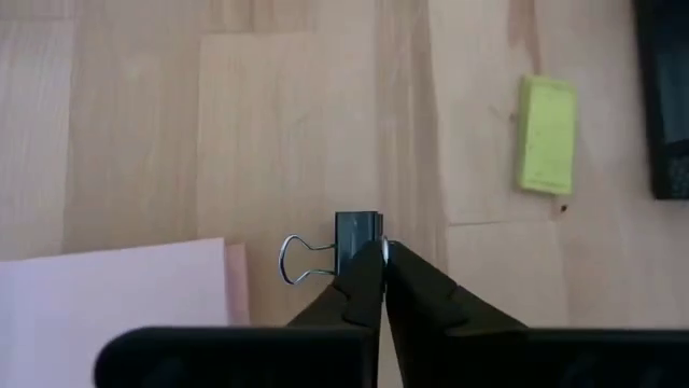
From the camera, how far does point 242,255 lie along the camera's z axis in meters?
0.128

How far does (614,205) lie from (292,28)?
15.0cm

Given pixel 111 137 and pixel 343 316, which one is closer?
pixel 343 316

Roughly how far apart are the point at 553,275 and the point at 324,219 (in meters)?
0.094

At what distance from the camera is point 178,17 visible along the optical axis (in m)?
0.135

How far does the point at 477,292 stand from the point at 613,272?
2.27 inches

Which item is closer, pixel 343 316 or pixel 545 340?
pixel 545 340

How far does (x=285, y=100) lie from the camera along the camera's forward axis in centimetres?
13.5

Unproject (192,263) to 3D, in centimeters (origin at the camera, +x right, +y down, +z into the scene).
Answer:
(-5.3, 2.3, 11.7)

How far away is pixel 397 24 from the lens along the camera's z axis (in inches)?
5.57

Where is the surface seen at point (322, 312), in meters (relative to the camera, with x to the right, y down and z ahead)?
(-0.004, 0.021, 0.063)

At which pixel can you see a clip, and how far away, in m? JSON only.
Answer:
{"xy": [357, 234], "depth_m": 0.120}

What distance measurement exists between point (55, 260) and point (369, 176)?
4.38 inches

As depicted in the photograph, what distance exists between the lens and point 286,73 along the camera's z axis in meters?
0.136

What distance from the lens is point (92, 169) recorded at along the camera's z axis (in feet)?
0.417

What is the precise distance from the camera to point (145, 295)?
11.5cm

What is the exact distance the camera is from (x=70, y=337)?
0.367ft

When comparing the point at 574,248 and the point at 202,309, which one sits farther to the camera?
the point at 574,248
